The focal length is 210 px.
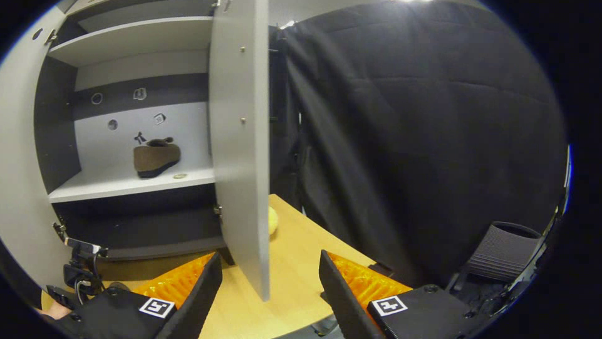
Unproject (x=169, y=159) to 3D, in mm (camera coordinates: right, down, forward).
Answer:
(-359, -34, 464)

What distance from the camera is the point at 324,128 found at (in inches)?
42.87

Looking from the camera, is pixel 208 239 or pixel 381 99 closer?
pixel 208 239

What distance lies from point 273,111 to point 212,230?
0.93 meters

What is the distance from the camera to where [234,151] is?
256 millimetres

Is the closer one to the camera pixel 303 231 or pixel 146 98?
pixel 146 98

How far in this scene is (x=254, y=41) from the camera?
0.16m

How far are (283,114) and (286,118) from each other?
36mm

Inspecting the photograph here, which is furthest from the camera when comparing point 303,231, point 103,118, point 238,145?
point 303,231

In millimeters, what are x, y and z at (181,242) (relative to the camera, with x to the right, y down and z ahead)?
(-337, 244, 468)

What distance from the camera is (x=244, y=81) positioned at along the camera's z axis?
0.625ft

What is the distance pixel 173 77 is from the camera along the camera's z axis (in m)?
0.51

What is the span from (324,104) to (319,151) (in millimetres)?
307

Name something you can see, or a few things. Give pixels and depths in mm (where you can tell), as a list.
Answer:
- white shelf (130, 184): 345 mm
- dark chair (506, 253)

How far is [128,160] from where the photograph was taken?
1.634 ft

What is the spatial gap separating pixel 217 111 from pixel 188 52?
1.530 feet

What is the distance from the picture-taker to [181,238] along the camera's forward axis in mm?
486

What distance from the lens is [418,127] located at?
29.07 inches
